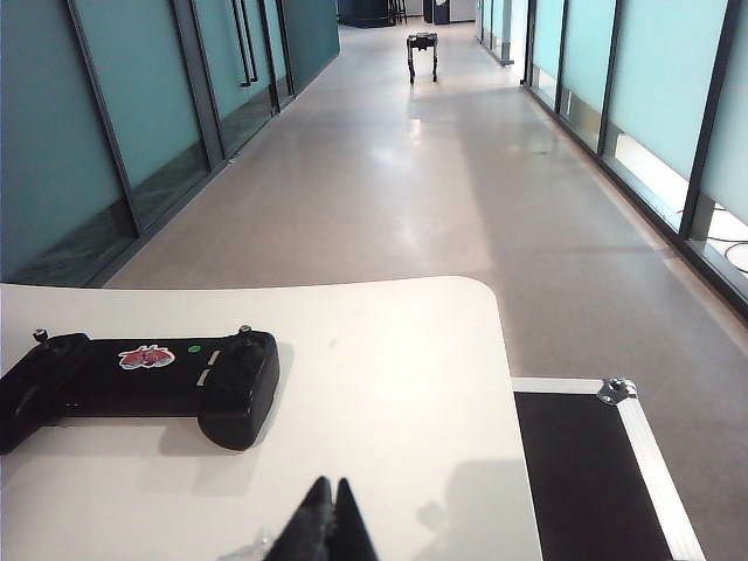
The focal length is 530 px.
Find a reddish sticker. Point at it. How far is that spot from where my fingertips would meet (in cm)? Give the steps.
Where the fingertips would meet: pixel (331, 485), depth: about 9.6 cm
Reddish sticker: pixel (149, 357), depth: about 45.4 cm
Forward = object depth - fingertip depth = 45.4 - 9.6 = 35.8 cm
Right of the fingertips: about -18.8 cm
Down from the fingertips: about 2.9 cm
Total distance = sqrt(forward^2 + right^2 + down^2) = sqrt(35.8^2 + (-18.8)^2 + 2.9^2) = 40.5 cm
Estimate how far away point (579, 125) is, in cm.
349.2
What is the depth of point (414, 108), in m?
4.636
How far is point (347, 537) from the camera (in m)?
0.080
